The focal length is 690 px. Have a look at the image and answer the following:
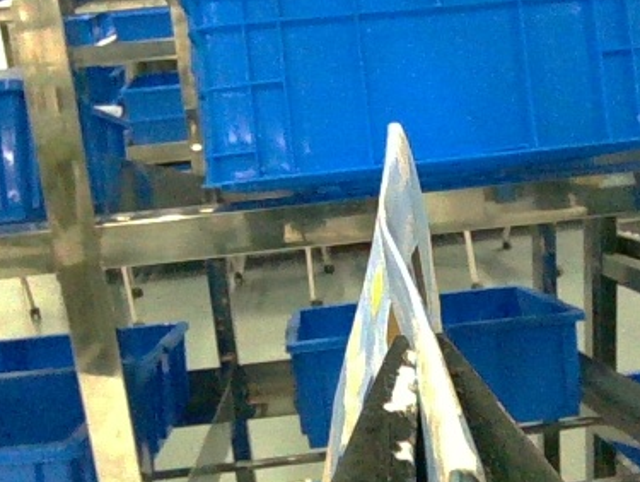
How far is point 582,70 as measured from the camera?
56.6 centimetres

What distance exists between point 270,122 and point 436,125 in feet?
0.448

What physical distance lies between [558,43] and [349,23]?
0.587 ft

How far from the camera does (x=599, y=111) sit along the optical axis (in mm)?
567

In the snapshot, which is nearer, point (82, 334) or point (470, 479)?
point (470, 479)

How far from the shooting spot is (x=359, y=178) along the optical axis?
0.578 metres

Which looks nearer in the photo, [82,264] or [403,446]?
[403,446]

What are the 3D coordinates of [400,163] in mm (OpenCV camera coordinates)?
(17, -17, 147)

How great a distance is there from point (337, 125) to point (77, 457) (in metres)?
0.436

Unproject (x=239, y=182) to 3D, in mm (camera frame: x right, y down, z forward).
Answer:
(-64, -48, 554)

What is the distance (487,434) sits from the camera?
0.076 m

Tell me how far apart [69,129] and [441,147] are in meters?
0.298

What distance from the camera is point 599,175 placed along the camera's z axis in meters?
0.565

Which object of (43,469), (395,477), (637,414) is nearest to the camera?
(395,477)

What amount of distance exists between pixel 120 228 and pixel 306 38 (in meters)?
0.217

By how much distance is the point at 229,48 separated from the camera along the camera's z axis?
555 millimetres

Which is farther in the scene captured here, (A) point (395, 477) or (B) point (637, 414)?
(B) point (637, 414)

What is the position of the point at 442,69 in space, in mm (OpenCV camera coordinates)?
(102, -144, 563)

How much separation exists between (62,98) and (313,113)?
0.196 metres

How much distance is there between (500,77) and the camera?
565mm

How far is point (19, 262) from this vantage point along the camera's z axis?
578mm

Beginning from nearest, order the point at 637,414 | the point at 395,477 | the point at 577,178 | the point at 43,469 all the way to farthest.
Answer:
the point at 395,477, the point at 577,178, the point at 43,469, the point at 637,414

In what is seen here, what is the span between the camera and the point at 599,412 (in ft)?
3.750
